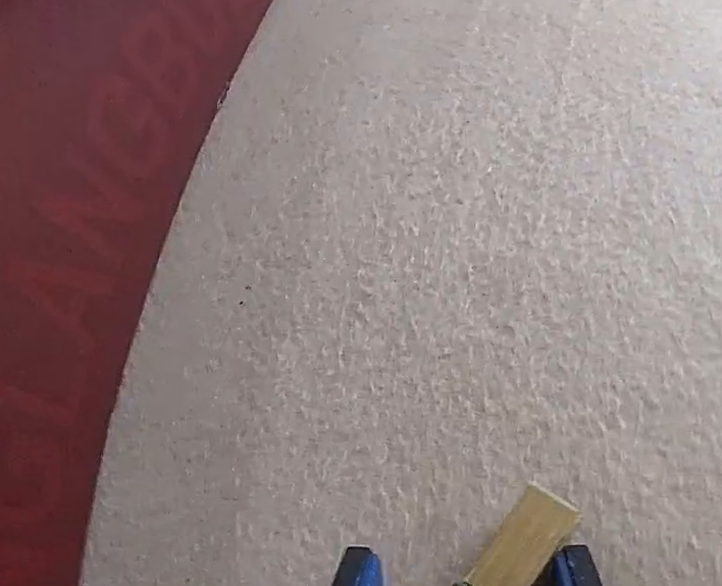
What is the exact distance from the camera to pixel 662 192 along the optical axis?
0.475ft

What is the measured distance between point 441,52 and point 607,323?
0.108 metres

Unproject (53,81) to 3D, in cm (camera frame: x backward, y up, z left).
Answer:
(-14.9, 5.9, 8.3)

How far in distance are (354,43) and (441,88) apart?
0.146 ft

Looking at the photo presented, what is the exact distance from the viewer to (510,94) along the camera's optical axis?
0.175 m

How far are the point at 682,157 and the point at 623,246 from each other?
3.3cm

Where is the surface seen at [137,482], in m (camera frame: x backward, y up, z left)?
(-0.163, -0.050, 0.064)

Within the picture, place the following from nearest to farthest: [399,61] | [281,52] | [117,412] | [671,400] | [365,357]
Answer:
1. [671,400]
2. [365,357]
3. [117,412]
4. [399,61]
5. [281,52]

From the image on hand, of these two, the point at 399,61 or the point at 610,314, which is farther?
the point at 399,61

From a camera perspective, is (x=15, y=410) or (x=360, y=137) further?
(x=360, y=137)

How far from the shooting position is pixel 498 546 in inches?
4.43

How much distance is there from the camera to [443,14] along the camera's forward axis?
0.203 meters

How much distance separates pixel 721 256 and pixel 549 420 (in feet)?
0.191

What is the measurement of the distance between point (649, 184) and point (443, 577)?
0.108 m

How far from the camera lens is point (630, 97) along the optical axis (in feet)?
0.529

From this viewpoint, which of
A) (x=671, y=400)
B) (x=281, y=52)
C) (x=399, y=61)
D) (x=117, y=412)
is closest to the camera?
(x=671, y=400)

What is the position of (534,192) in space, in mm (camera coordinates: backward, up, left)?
(-157, 27, -44)

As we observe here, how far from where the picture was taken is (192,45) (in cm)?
20.0

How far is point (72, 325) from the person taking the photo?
161 mm

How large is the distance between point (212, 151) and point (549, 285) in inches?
4.93

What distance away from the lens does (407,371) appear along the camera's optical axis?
147 millimetres

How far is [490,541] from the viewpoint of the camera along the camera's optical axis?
12.3 centimetres

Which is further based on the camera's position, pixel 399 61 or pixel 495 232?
pixel 399 61
